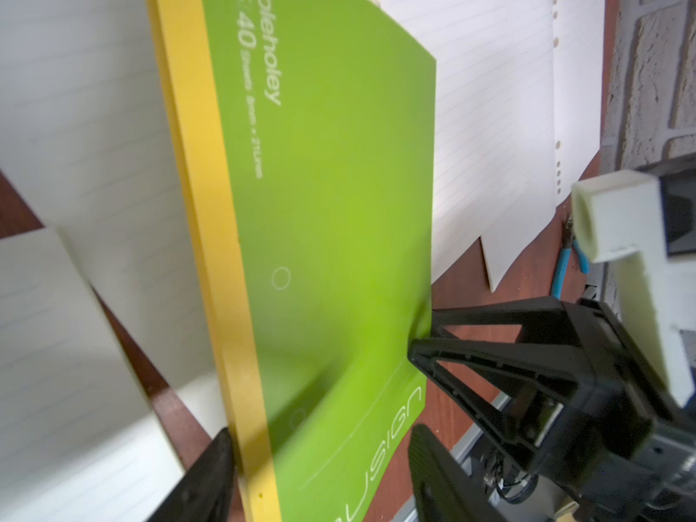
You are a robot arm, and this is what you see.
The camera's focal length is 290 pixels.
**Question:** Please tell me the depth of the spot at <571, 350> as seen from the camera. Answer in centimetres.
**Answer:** 13.3 centimetres.

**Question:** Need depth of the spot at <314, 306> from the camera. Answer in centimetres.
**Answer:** 9.7 centimetres.

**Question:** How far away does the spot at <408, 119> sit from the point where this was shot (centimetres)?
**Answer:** 12.9 centimetres.

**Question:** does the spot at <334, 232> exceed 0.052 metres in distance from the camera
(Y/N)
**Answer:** Y.

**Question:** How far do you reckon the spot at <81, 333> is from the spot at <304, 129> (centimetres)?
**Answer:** 7.8 centimetres.

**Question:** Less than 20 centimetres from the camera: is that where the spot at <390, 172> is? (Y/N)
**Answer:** Y.

